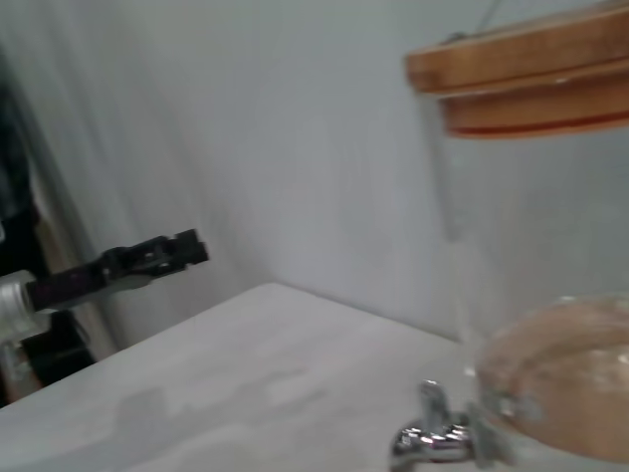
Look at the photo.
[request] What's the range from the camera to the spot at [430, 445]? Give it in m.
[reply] 0.329
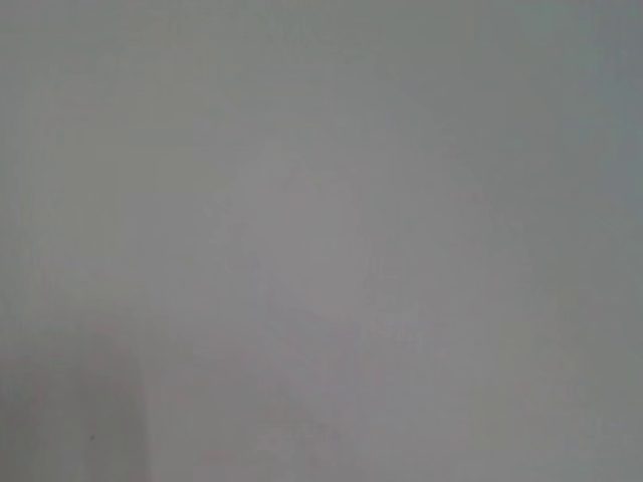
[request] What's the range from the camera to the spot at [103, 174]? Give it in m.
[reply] 0.446
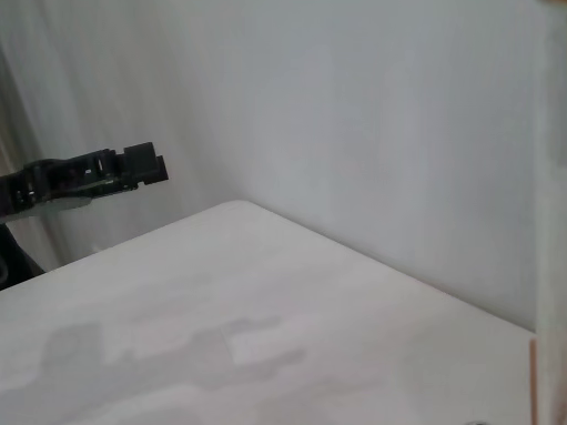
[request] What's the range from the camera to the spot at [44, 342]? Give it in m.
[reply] 0.591
